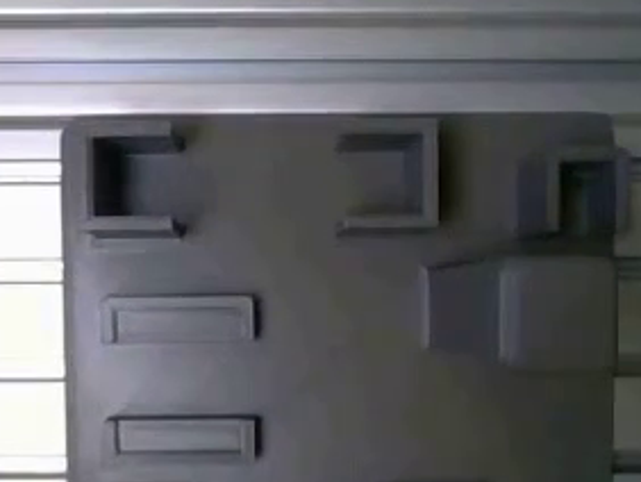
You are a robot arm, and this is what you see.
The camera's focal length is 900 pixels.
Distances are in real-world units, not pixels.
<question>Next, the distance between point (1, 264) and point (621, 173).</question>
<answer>237 millimetres</answer>
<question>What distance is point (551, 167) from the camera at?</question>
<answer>324 millimetres</answer>
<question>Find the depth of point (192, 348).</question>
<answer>346 millimetres</answer>
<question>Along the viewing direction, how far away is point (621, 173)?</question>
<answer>327 millimetres</answer>
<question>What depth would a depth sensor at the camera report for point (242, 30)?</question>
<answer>364 millimetres</answer>
